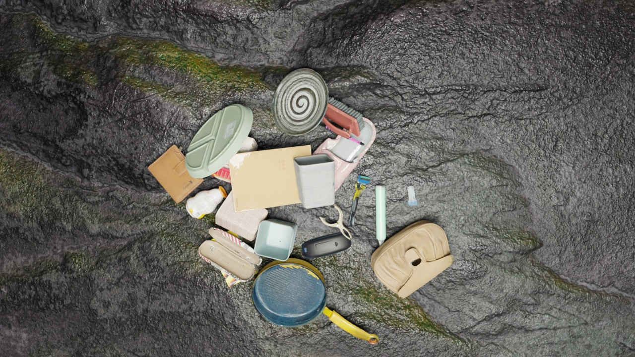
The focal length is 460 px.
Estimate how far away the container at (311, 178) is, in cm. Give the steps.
Edges: (313, 154), (313, 208)
Actual size ≈ 13.3 cm
Apparent size = 208 - 154 = 54 px
Depth = focal length · actual size / apparent size = 460 · 13.3 / 54 = 113.3 cm
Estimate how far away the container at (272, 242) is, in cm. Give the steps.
Edges: (279, 220), (271, 258)
Actual size ≈ 10.4 cm
Apparent size = √((279 - 271)² + (258 - 220)²) = 39 px
Depth = focal length · actual size / apparent size = 460 · 10.4 / 39 = 122.7 cm
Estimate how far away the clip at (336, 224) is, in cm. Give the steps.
Edges: (334, 204), (350, 240)
Actual size ≈ 10.4 cm
Apparent size = √((350 - 334)² + (240 - 204)²) = 39 px
Depth = focal length · actual size / apparent size = 460 · 10.4 / 39 = 122.7 cm
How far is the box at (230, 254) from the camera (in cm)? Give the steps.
Edges: (201, 243), (255, 273)
Actual size ≈ 16.1 cm
Apparent size = √((255 - 201)² + (273 - 243)²) = 62 px
Depth = focal length · actual size / apparent size = 460 · 16.1 / 62 = 119.5 cm
